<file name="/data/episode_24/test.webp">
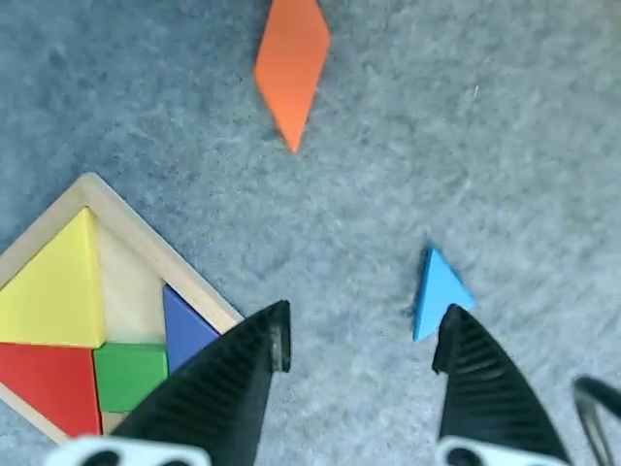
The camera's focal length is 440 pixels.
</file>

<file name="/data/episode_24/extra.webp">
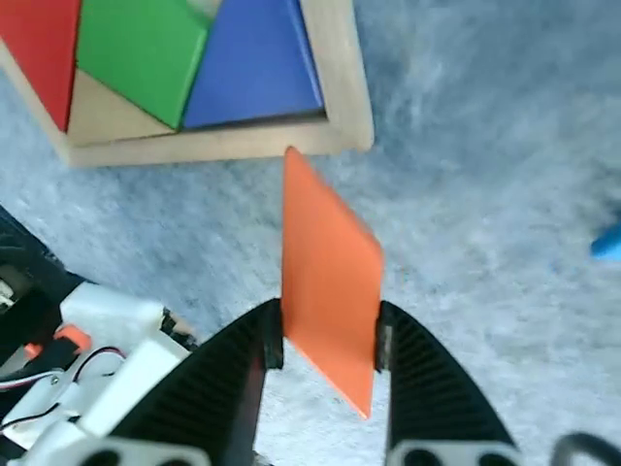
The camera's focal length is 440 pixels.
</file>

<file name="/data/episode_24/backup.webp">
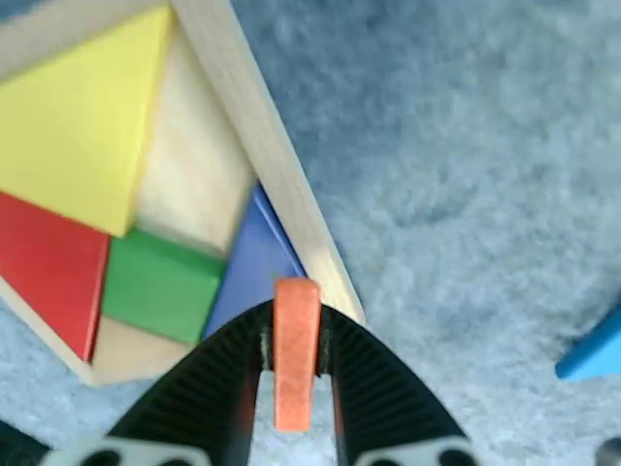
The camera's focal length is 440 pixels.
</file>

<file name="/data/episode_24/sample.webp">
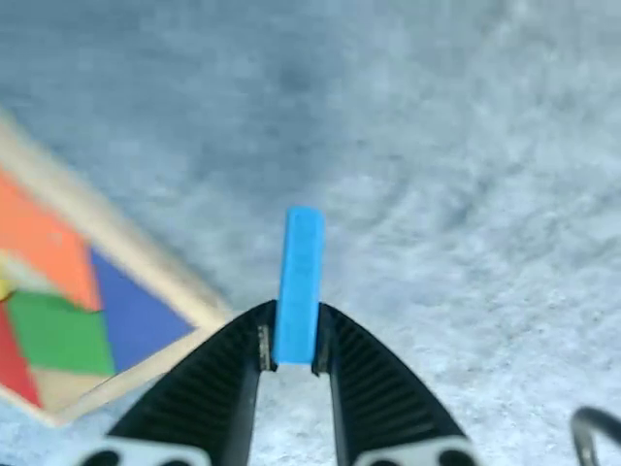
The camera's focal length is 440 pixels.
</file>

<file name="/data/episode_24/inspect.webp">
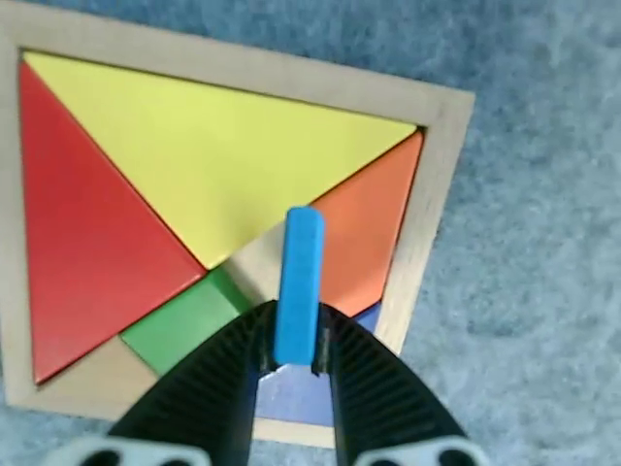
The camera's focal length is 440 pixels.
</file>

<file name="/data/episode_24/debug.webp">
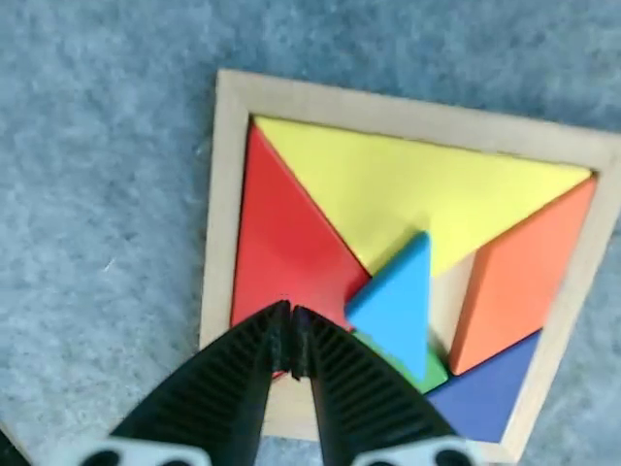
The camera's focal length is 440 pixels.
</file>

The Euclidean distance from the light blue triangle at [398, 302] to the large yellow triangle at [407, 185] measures 1.4 inches.
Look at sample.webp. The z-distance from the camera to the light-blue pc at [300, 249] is 4.2 inches.
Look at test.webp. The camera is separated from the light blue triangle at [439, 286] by 8.0 inches.
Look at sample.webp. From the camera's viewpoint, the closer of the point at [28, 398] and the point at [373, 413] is the point at [373, 413].
